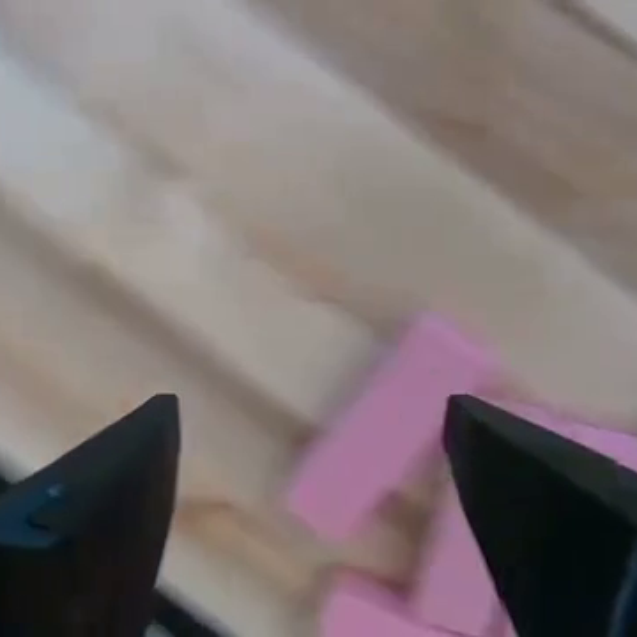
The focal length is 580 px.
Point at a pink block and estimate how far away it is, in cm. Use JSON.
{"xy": [384, 434], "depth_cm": 18.1}
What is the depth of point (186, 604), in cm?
22.2
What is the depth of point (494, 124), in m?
0.147
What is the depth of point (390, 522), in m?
0.190
